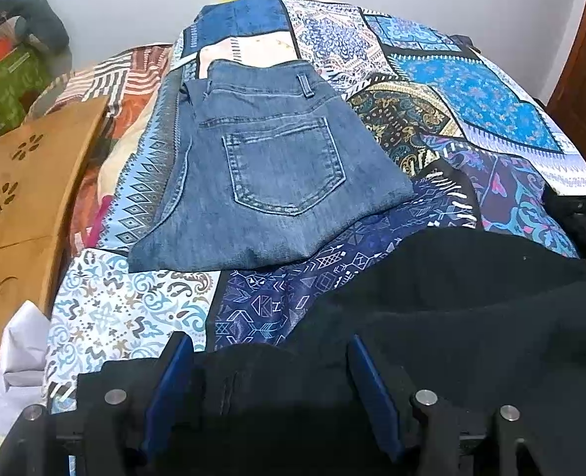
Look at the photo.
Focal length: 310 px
Using depth, how far is the surface at (19, 314) from the surface at (98, 162) (centimeters)? 32.5 centimeters.
Depth to the patterned bedspread located at (132, 306), please. I need it in centimeters. 18.7 centimeters.
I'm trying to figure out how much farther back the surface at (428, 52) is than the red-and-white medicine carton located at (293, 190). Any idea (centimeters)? Not visible.
